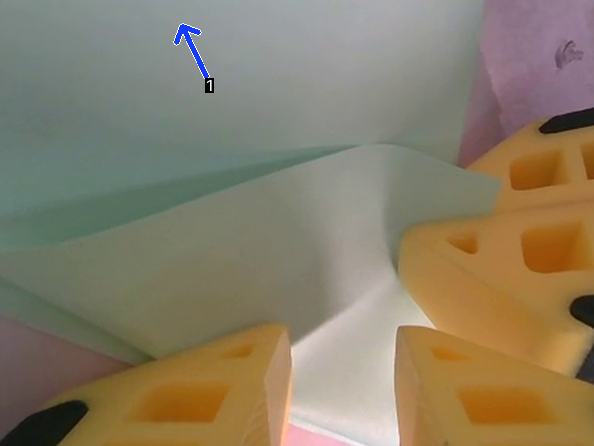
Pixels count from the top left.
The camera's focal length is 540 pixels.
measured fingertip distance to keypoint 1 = 6.0cm
